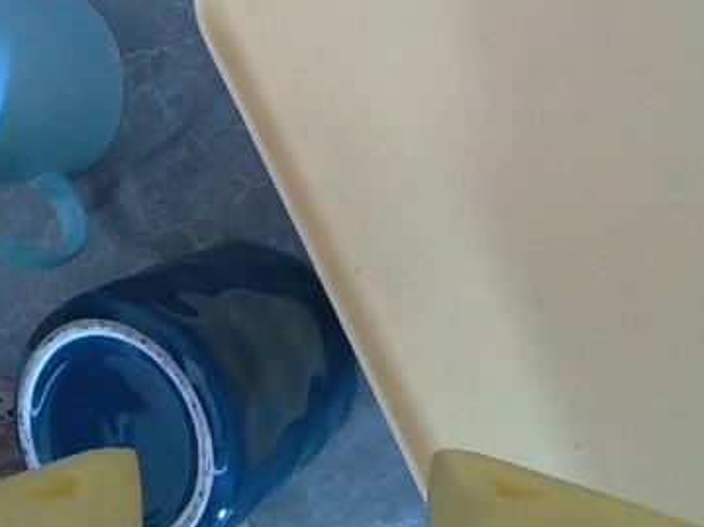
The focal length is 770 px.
Prompt: Camera-to-dark blue glazed mug @ x=179, y=400 range? (in cm) Tell me briefly.
Response: Close to 20.9 cm.

Prompt: Straight-line distance, the dark blue glazed mug @ x=179, y=400 to the flat yellow plastic tray @ x=593, y=126? (in cm) Tell me briefly.
Response: Straight line: 14.8 cm.

Prompt: Quick one: the spot at pixel x=687, y=20 nearer the lens than the spot at pixel x=32, y=516? Yes or no?
Response: No.

Prompt: Measure the spot at pixel x=542, y=253 to the spot at pixel x=65, y=4, straight line. (in cm) Tell me briefly.
Response: approx 19.7 cm

